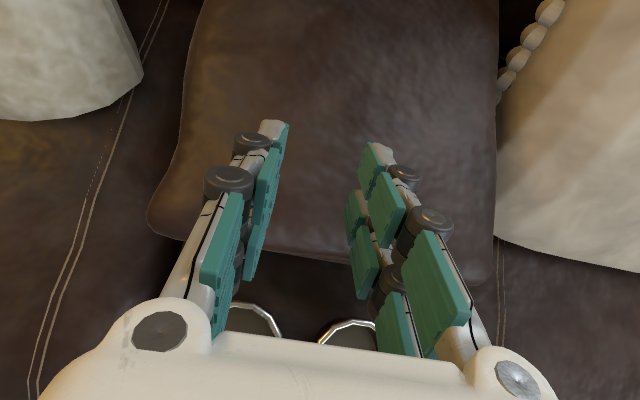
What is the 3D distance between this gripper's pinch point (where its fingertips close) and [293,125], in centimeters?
10.1

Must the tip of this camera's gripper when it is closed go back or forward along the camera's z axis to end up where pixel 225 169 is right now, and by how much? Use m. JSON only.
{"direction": "back", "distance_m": 0.054}

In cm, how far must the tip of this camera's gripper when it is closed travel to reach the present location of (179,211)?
11.6

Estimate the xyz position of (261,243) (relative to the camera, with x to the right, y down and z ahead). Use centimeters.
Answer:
(-2.4, 1.8, 12.7)

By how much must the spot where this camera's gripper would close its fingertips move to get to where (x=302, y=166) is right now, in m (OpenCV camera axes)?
(-0.012, -0.021, 0.077)

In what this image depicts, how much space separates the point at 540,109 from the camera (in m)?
0.294

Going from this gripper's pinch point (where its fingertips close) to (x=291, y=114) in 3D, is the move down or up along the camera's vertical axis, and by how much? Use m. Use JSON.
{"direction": "up", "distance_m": 0.061}

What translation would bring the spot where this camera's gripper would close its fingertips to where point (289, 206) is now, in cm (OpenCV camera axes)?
(-2.1, 0.8, 7.4)

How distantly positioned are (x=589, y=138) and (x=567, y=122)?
0.024m

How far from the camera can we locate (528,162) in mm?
320

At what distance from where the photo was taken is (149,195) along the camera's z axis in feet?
1.145

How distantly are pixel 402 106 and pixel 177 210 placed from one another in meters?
0.189

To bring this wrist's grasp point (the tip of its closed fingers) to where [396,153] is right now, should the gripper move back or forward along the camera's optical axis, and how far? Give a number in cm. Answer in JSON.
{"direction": "forward", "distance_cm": 9.0}

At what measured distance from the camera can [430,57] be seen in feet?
0.875

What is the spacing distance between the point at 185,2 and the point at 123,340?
0.481m

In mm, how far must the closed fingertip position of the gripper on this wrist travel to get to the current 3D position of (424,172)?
128

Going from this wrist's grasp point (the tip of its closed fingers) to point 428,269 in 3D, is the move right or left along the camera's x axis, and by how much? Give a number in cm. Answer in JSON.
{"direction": "right", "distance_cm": 3.1}

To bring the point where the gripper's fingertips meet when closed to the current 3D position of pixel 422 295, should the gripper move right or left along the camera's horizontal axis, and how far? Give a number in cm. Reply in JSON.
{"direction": "right", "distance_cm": 2.9}

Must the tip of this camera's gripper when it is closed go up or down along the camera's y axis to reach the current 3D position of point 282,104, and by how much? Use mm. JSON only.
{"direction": "up", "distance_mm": 70}

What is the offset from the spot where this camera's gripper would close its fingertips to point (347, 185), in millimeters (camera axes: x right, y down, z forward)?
(22, -7, 82)
